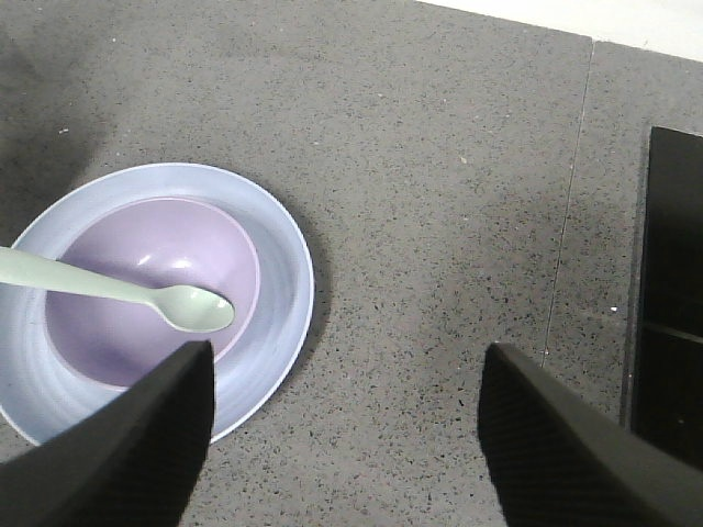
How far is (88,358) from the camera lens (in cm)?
33.4

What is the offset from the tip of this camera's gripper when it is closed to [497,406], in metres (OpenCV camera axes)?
(0.029, 0.002, -0.012)

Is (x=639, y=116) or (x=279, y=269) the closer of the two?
(x=279, y=269)

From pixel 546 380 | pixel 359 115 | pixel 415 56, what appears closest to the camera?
pixel 546 380

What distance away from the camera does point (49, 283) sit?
1.078 feet

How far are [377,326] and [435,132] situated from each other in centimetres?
19.6

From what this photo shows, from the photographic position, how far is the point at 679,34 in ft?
1.729

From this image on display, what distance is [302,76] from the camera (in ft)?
1.725

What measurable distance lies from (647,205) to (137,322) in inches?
15.89

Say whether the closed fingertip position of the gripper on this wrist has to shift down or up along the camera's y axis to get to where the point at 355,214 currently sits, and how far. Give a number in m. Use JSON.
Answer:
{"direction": "up", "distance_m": 0.055}

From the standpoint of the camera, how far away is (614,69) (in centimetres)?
53.1

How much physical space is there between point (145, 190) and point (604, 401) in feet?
1.213

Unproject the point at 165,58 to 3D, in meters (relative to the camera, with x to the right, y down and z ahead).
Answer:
(-0.182, -0.183, 0.539)

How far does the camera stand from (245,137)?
1.591 feet

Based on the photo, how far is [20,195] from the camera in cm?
45.1

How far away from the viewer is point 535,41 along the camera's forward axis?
0.553 m

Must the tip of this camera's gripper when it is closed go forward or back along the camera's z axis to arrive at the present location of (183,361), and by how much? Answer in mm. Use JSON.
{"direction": "back", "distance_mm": 18}

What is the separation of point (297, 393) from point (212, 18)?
0.410 metres

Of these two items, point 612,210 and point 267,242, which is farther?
point 612,210

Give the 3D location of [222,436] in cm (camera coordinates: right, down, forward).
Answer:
(-8.2, 12.3, 35.1)

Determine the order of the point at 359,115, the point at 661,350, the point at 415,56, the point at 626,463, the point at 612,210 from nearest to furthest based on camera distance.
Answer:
1. the point at 626,463
2. the point at 661,350
3. the point at 612,210
4. the point at 359,115
5. the point at 415,56

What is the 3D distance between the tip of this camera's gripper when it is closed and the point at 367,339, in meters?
0.268

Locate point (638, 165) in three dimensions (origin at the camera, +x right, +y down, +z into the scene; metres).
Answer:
(0.246, -0.069, 0.470)

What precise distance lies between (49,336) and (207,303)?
9.7 centimetres

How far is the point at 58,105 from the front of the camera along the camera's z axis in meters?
0.504

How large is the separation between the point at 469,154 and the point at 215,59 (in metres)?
0.265

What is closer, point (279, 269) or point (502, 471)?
point (502, 471)
